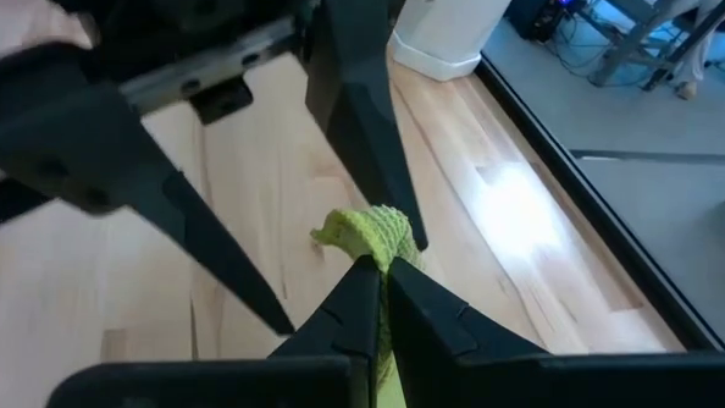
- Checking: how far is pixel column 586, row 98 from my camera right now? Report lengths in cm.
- 279.3 centimetres
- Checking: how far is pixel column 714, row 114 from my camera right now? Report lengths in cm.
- 323.9 centimetres
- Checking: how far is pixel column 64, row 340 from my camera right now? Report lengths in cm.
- 19.9 centimetres
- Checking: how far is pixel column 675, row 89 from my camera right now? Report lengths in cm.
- 332.2 centimetres
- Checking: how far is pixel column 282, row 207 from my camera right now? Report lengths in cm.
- 29.7 centimetres
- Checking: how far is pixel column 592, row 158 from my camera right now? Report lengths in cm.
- 229.8 centimetres
